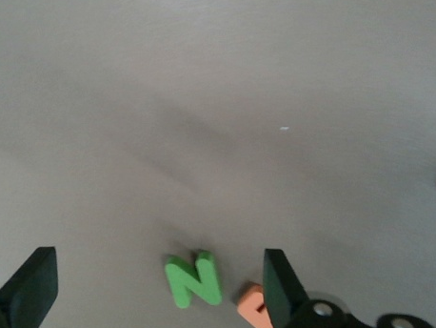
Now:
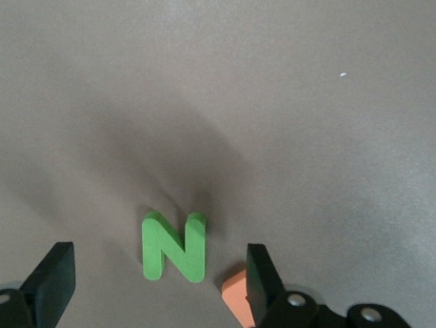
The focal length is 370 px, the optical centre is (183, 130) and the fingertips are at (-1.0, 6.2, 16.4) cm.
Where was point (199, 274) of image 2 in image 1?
[216, 297]
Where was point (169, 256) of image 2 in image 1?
[191, 288]
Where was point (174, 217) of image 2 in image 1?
[189, 258]
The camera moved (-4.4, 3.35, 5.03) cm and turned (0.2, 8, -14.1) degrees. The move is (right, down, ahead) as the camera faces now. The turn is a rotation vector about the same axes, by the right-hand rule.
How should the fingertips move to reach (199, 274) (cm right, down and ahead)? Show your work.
Match in image 1: (216, 297)
Lens distortion: small
With the camera's turn undone = (216, 297) rotated by (-0.2, -8, 14.1) degrees = (123, 296)
Shift in x = 123 − 199 = -76 px
Pixels from centre = 123 − 183 = -60 px
Depth = (focal length × move right − pixels from centre × move ahead) ÷ shift = (370 × (-4.4) − (-60) × 5.03) ÷ (-76) = (-1628 − (-301.8)) ÷ (-76) = -1326.2 ÷ (-76) = 17.4 cm
Right of the camera = (x − centre x) × depth ÷ focal length = (199 − 183) × 17.4 ÷ 370 = 0.8 cm
Down from the camera = (y − centre y) × depth ÷ focal length = (274 − 130) × 17.4 ÷ 370 = 6.8 cm
Offset = (right, down, depth) − fingertips = (0.8, 6.8, 17.4) − (-1.0, 6.2, 16.4) = (1.8, 0.6, 1.0) cm
Between the fingers? maybe
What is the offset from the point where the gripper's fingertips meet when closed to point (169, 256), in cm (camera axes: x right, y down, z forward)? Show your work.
Match in image 1: (191, 288)
Lens distortion: small
With the camera's turn undone = (191, 288) rotated by (-0.2, -8, 14.1) degrees = (100, 283)
Shift in x = 100 − 169 = -69 px
Pixels from centre = 100 − 183 = -83 px
Depth = (focal length × move right − pixels from centre × move ahead) ÷ shift = (370 × (-4.4) − (-83) × 5.03) ÷ (-69) = (-1628 − (-417.49)) ÷ (-69) = -1210.51 ÷ (-69) = 17.5 cm
Right of the camera = (x − centre x) × depth ÷ focal length = (169 − 183) × 17.5 ÷ 370 = -0.7 cm
Down from the camera = (y − centre y) × depth ÷ focal length = (256 − 130) × 17.5 ÷ 370 = 6.0 cm
Offset = (right, down, depth) − fingertips = (-0.7, 6.0, 17.5) − (-1.0, 6.2, 16.4) = (0.3, -0.2, 1.1) cm
Between the fingers? maybe
